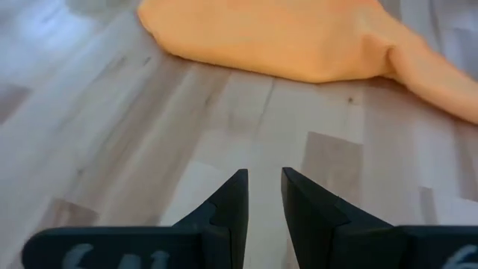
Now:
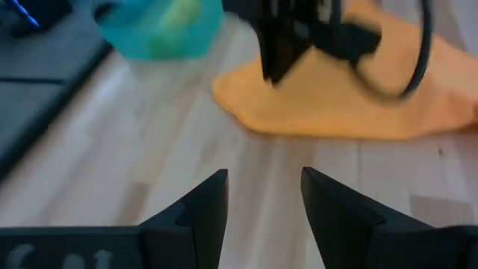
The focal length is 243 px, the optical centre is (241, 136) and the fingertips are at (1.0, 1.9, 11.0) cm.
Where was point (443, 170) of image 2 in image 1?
[347, 116]
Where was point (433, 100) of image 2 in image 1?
[351, 43]
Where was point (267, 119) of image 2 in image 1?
[184, 42]
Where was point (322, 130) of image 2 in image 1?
[239, 61]
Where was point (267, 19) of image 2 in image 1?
out of view
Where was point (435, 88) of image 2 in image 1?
[355, 31]
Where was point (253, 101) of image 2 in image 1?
[175, 20]
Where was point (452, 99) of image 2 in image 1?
[368, 44]
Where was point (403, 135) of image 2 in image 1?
[317, 77]
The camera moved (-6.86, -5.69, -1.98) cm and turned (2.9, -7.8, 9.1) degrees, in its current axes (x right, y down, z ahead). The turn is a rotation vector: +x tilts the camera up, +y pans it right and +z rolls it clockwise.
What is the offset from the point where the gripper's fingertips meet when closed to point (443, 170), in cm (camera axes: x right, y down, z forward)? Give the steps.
Same point in image 1: (347, 116)
Lens distortion: small
Without the rotation = (347, 116) rotated by (-2.9, 7.8, -9.1) degrees = (384, 107)
Parallax in y = 107 - 170 = -63 px
Pixels from centre = 107 - 136 = -29 px
Depth = (focal length * move down - pixels from centre * move ahead) / parallax = (243 * (-5.69) - (-29) * (-1.98)) / (-63) = (-1382.67 - 57.42) / (-63) = -1440.09 / (-63) = 22.9 cm
Right of the camera ~ 19.4 cm
Down from the camera ~ 3.2 cm
Offset = (right, down, depth) - fingertips = (19.4, 3.2, 22.9) - (1.0, 1.9, 11.0) = (18.4, 1.3, 11.9) cm
Between the fingers? no
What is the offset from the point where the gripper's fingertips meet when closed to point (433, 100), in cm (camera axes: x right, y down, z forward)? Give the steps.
Same point in image 1: (351, 43)
Lens distortion: small
Without the rotation = (351, 43) rotated by (-2.9, 7.8, -9.1) degrees = (374, 31)
Parallax in y = 31 - 100 = -69 px
Pixels from centre = 31 - 136 = -105 px
Depth = (focal length * move down - pixels from centre * move ahead) / parallax = (243 * (-5.69) - (-105) * (-1.98)) / (-69) = (-1382.67 - 207.9) / (-69) = -1590.57 / (-69) = 23.1 cm
Right of the camera ~ 18.6 cm
Down from the camera ~ -3.5 cm
Offset = (right, down, depth) - fingertips = (18.6, -3.5, 23.1) - (1.0, 1.9, 11.0) = (17.6, -5.4, 12.1) cm
Between the fingers? no
